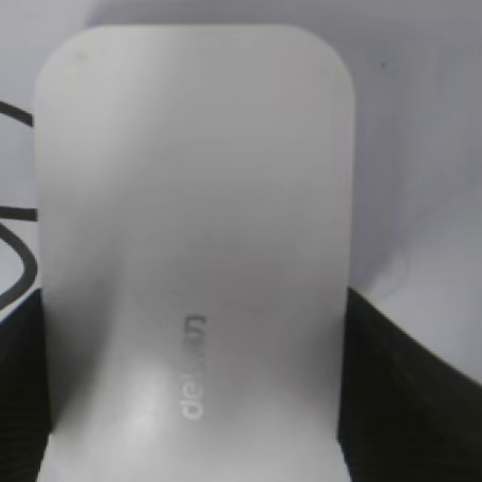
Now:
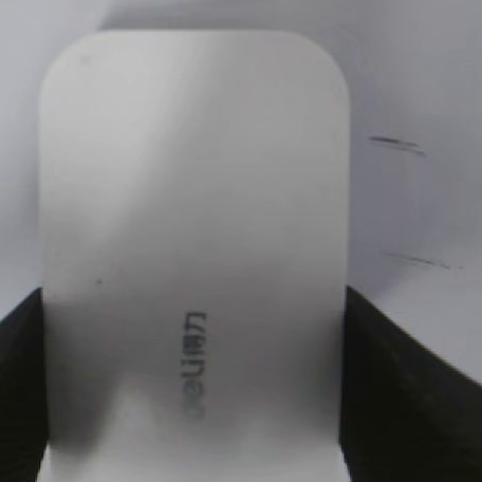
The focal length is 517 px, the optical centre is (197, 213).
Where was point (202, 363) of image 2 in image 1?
moved
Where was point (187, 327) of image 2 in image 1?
moved
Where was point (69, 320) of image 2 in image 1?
moved
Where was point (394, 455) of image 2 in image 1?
on the gripper
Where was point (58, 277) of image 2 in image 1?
moved
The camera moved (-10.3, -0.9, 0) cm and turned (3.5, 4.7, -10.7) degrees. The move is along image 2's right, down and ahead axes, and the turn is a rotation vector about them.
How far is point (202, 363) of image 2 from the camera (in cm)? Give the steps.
In image 1: it moved, so can't triangulate
Depth ≈ 10.5 cm
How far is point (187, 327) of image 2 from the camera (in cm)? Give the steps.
In image 1: it moved, so can't triangulate
Depth ≈ 10.4 cm
